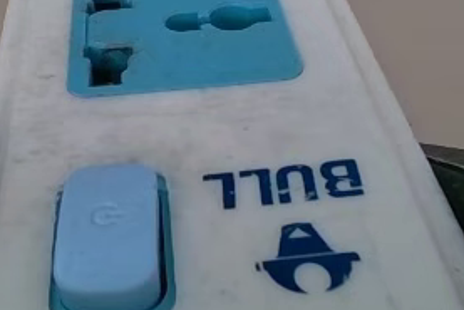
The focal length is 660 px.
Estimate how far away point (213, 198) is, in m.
0.072
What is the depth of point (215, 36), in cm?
9.6
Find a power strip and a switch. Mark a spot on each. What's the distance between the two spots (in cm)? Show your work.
Power strip: at (216, 248), depth: about 6.8 cm
Switch: at (108, 228), depth: about 6.6 cm
Gap in the image plane: about 1.1 cm
Depth gap = 6.8 - 6.6 = 0.2 cm
Straight-line distance = sqrt(gap in the image plane^2 + depth gap^2) = sqrt(1.1^2 + 0.2^2) = 1.1 cm
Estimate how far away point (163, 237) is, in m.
0.069
